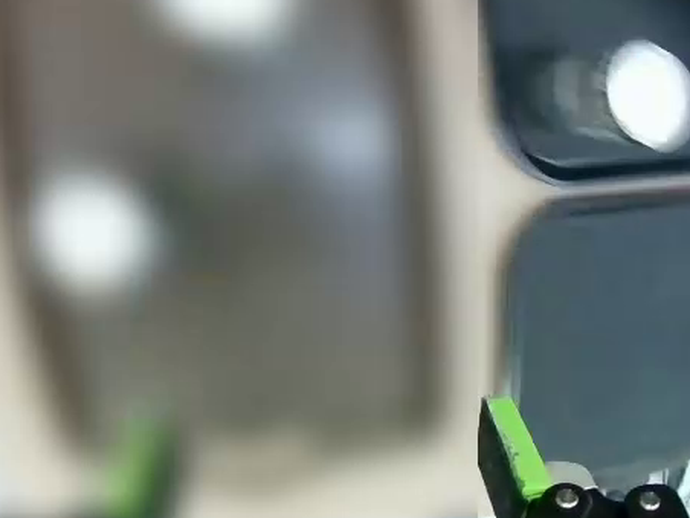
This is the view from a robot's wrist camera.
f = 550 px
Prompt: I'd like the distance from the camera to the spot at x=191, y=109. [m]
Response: 0.33 m

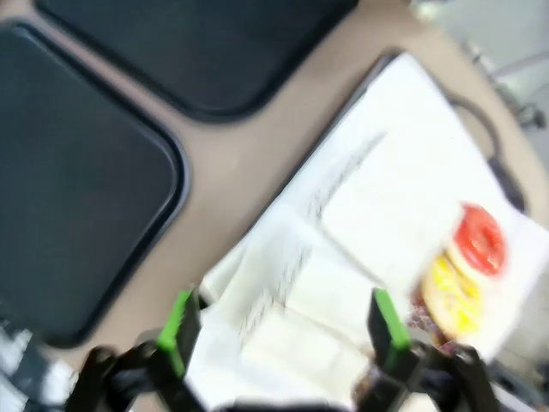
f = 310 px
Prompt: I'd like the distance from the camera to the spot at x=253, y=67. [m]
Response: 0.20 m

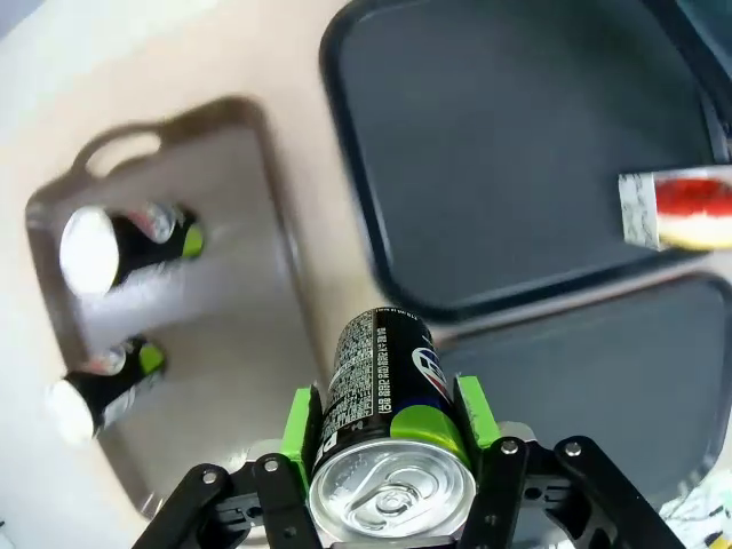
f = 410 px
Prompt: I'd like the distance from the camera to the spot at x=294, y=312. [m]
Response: 0.33 m

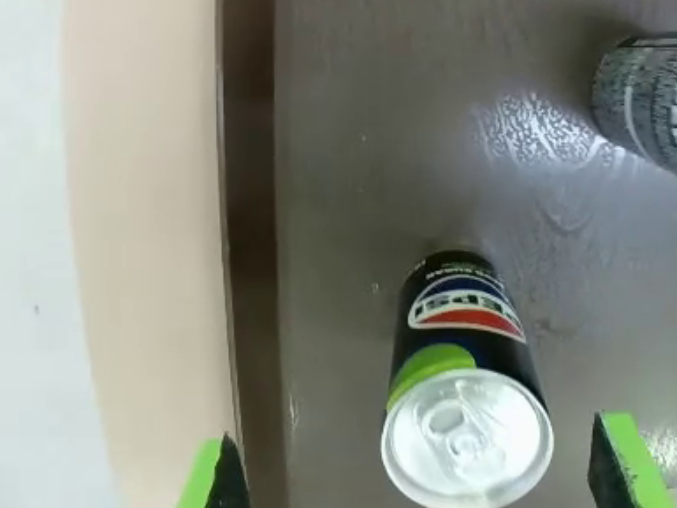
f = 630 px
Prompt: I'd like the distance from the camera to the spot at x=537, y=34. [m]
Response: 0.25 m

